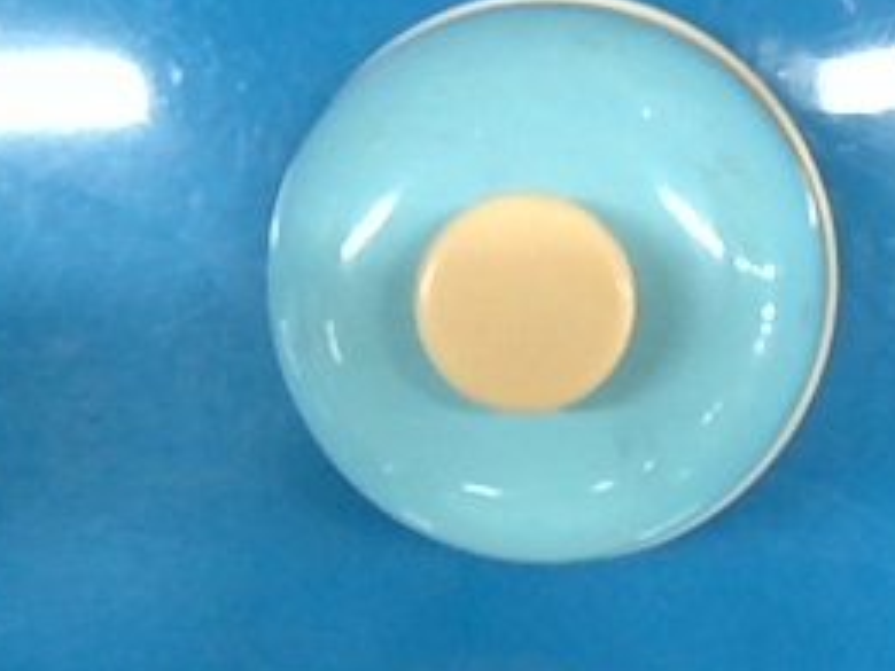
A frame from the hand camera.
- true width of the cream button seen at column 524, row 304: 1.9 cm
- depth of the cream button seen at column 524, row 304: 11.9 cm
